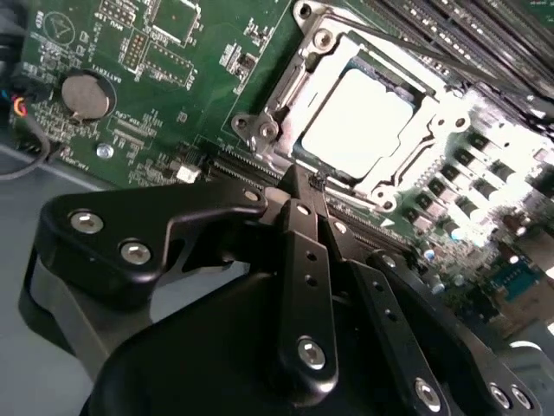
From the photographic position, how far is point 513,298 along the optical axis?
0.223 meters

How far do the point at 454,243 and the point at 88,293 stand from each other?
0.209 m

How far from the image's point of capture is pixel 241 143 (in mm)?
172

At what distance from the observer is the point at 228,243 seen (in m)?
0.106

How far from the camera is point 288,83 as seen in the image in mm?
152

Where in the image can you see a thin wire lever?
[434, 56]

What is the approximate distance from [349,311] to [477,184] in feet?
0.478

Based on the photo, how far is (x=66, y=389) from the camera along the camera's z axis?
0.853ft

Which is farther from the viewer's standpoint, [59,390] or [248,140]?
[59,390]

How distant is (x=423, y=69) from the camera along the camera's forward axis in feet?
0.512

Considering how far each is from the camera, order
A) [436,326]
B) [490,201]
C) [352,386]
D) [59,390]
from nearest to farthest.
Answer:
[352,386]
[436,326]
[490,201]
[59,390]

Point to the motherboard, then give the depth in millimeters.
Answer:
[164,95], 158 millimeters

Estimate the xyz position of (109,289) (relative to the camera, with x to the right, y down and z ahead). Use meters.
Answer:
(-0.033, 0.016, 0.067)

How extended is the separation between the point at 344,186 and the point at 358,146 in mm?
25

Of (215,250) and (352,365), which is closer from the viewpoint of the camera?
(352,365)

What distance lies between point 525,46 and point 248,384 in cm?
18.0

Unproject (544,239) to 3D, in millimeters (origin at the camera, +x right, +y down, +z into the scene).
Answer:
(159, 20, 200)

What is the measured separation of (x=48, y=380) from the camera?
257 millimetres

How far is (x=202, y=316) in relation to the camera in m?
0.068
